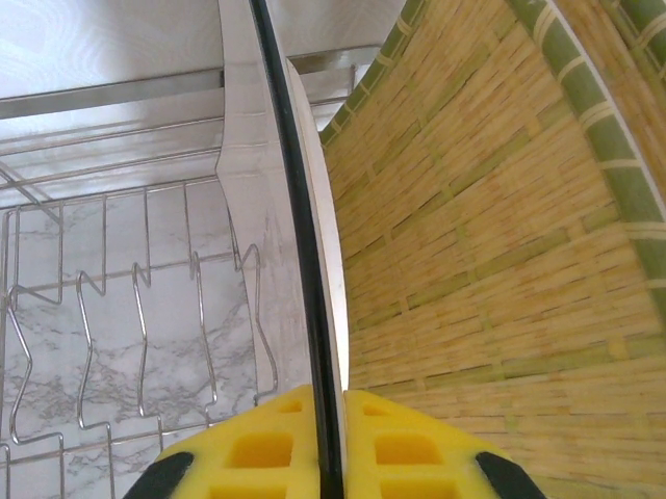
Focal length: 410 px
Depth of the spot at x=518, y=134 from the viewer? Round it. 0.13 m
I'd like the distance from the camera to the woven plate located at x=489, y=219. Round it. 0.14 m
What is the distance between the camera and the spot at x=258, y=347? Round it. 0.29 m
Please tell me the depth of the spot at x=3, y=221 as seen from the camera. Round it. 0.32 m
